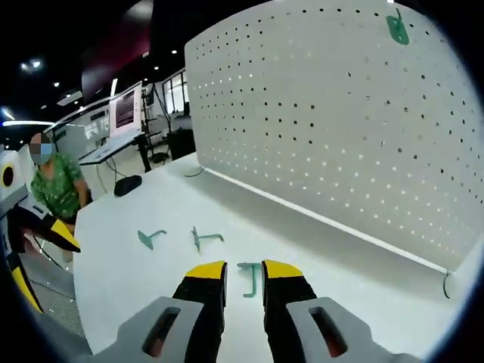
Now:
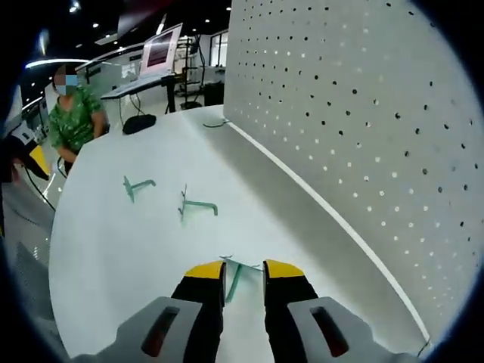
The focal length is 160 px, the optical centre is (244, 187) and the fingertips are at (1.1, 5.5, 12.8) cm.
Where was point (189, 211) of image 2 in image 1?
[203, 244]
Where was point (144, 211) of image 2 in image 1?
[166, 254]
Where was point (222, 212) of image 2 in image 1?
[228, 239]
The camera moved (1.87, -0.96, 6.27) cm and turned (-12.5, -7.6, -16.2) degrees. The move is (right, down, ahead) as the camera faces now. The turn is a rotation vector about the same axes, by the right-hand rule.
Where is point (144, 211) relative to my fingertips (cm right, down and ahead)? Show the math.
In image 1: (166, 254)
Lens distortion: large, but it mostly cancels out here
Without the rotation = (166, 254) rotated by (12.5, 7.6, 16.2) degrees = (185, 195)
Shift in x = 185 - 144 = 41 px
Pixels from centre = 185 - 244 = -59 px
Depth = (focal length * move right - pixels from centre * move ahead) / shift = (160 * 1.87 - (-59) * 6.27) / 41 = (299.2 - (-369.93)) / 41 = 669.13 / 41 = 16.3 cm
Right of the camera ≈ -11.9 cm
Down from the camera ≈ 2.9 cm
Offset = (right, down, depth) - fingertips = (-11.9, 2.9, 16.3) - (1.1, 5.5, 12.8) = (-13.0, -2.6, 3.5) cm
Between the fingers? no
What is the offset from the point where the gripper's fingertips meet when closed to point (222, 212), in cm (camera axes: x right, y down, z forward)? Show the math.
In image 1: (228, 239)
Lens distortion: too large to triangulate
Estimated depth ≈ 18.3 cm
Right of the camera = (x - centre x) * depth / focal length = (222 - 244) * 18.3 / 160 = -2.5 cm
Down from the camera = (y - centre y) * depth / focal length = (212 - 187) * 18.3 / 160 = 2.9 cm
Offset = (right, down, depth) - fingertips = (-2.5, 2.9, 18.3) - (1.1, 5.5, 12.8) = (-3.6, -2.6, 5.5) cm
Between the fingers? no
